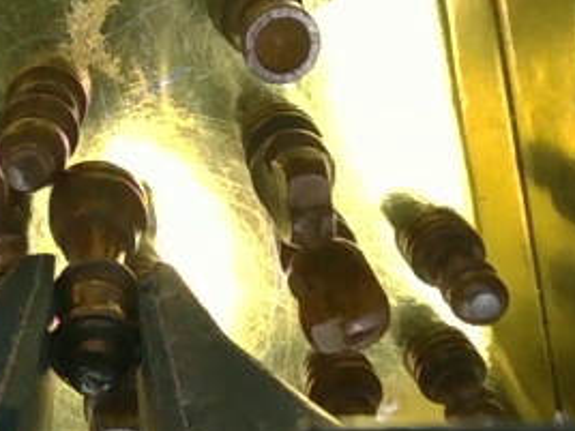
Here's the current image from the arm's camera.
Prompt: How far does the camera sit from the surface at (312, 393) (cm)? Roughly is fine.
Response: 22 cm

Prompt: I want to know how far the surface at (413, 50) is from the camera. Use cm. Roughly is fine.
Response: 20 cm

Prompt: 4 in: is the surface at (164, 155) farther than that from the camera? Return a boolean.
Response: true

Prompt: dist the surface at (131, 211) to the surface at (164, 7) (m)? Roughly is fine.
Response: 0.05 m

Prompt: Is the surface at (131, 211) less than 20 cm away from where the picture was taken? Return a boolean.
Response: true

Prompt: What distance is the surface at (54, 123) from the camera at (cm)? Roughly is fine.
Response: 16 cm

